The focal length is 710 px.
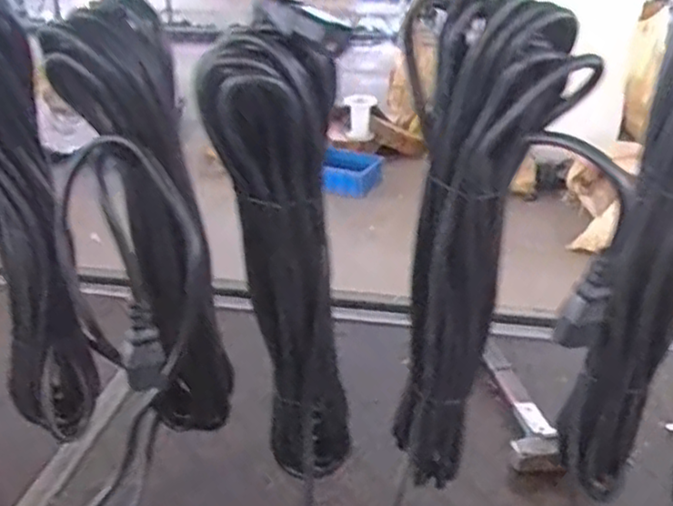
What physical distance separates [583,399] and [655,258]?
117mm

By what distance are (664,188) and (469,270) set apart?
11.7cm

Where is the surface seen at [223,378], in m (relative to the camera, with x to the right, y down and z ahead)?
(-0.092, 0.102, 0.578)

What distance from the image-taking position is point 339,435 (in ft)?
1.81

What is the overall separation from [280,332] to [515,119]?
0.22m

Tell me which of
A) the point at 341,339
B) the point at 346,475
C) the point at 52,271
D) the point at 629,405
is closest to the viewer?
the point at 629,405

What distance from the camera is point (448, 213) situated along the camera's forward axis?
0.41m

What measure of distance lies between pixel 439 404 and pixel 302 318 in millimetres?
111

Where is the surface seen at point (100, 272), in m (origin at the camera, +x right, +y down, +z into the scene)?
(-0.441, 0.037, 1.330)

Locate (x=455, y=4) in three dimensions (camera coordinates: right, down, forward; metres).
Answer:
(0.062, -0.129, 0.369)

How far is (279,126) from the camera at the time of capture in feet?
1.31

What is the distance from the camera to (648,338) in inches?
18.19

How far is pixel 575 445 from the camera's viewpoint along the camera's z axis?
502 millimetres

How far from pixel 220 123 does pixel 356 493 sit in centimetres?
63.9

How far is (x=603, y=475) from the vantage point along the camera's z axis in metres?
0.52

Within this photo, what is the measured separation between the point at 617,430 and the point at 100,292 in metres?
1.11

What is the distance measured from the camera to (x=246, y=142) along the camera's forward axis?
41.4cm

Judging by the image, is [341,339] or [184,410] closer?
[184,410]

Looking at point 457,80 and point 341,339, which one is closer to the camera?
point 457,80

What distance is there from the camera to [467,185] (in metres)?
0.40

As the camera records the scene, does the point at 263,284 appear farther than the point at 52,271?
No

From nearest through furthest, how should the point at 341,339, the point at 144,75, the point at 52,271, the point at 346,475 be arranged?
the point at 144,75 < the point at 52,271 < the point at 346,475 < the point at 341,339

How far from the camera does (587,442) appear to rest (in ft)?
1.65
